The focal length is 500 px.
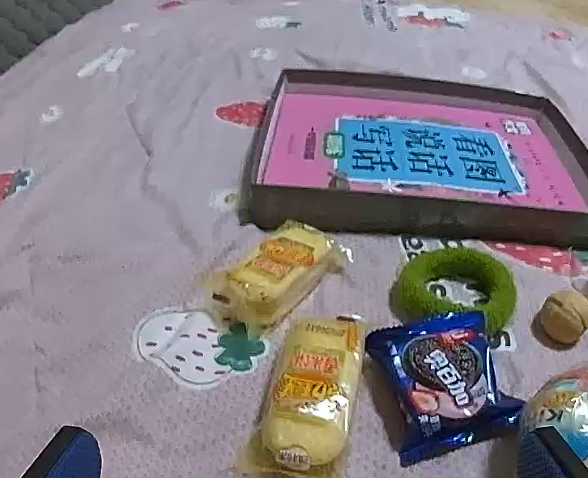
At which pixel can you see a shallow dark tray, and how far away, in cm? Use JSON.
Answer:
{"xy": [434, 216], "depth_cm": 35.7}

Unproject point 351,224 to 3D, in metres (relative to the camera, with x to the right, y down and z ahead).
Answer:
(0.042, -0.011, 0.364)

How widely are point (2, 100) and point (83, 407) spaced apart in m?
0.462

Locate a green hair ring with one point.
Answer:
[454,283]

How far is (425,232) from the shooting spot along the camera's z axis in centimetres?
36.5

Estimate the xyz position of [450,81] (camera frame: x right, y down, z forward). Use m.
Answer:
(0.170, -0.177, 0.515)

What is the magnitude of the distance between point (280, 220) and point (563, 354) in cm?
21.6

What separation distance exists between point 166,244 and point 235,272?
7.6 cm

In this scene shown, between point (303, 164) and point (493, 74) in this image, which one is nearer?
point (303, 164)

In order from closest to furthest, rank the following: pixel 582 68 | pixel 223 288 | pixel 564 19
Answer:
pixel 223 288
pixel 582 68
pixel 564 19

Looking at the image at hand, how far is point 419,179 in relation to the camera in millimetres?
415

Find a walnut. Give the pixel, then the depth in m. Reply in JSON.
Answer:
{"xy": [564, 317], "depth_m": 0.265}

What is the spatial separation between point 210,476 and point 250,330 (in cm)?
9.4

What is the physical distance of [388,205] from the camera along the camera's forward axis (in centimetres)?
35.4

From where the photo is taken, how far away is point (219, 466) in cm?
21.2

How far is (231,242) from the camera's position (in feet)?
1.137

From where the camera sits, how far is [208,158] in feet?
1.435

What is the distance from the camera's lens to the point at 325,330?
0.827ft

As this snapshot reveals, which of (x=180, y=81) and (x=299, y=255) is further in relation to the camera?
(x=180, y=81)

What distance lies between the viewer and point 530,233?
356mm

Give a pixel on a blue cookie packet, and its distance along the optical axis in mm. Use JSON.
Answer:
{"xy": [439, 383], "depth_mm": 231}
